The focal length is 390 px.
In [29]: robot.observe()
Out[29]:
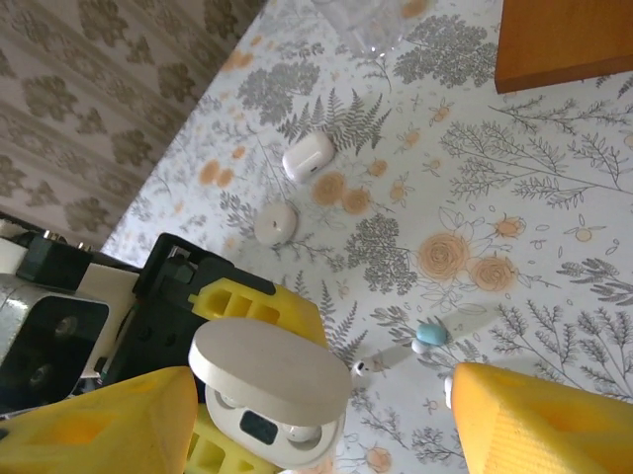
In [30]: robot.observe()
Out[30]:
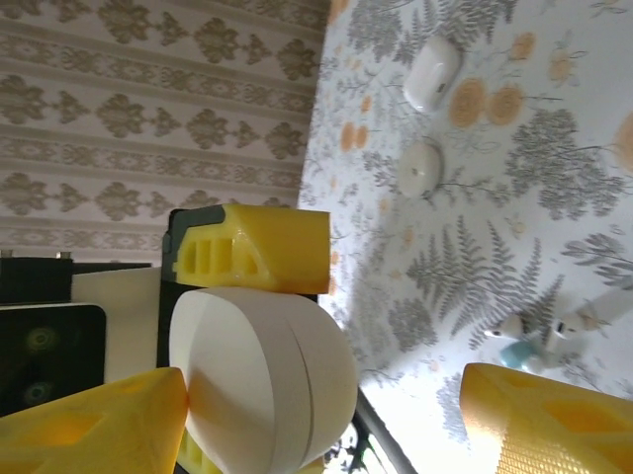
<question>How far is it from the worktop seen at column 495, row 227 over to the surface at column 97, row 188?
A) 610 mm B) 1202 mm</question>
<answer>A) 610 mm</answer>
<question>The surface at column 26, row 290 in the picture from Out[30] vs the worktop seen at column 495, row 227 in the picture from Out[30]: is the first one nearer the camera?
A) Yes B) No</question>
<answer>A) Yes</answer>
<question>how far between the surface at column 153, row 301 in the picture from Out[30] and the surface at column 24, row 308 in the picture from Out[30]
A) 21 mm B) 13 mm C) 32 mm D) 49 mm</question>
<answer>D) 49 mm</answer>
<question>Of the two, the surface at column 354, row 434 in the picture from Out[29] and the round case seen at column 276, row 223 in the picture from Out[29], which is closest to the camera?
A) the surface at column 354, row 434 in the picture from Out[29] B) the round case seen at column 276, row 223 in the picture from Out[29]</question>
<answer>A) the surface at column 354, row 434 in the picture from Out[29]</answer>
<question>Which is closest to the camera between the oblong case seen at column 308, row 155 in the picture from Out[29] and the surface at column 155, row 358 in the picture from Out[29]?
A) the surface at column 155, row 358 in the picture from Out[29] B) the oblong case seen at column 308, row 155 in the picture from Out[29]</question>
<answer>A) the surface at column 155, row 358 in the picture from Out[29]</answer>
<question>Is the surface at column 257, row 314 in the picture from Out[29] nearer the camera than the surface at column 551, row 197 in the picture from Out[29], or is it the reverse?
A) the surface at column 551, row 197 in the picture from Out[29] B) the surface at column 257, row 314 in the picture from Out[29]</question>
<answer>B) the surface at column 257, row 314 in the picture from Out[29]</answer>
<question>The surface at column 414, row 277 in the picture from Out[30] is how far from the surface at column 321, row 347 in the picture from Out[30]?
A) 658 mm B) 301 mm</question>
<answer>B) 301 mm</answer>
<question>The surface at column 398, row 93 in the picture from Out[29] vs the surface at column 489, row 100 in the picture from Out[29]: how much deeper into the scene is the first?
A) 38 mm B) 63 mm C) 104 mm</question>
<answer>B) 63 mm</answer>
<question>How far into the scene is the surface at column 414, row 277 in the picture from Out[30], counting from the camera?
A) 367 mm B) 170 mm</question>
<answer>A) 367 mm</answer>
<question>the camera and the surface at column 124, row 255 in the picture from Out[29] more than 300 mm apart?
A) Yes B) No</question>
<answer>A) Yes</answer>
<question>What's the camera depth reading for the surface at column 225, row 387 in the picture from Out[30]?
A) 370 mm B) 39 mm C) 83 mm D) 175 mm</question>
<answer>C) 83 mm</answer>
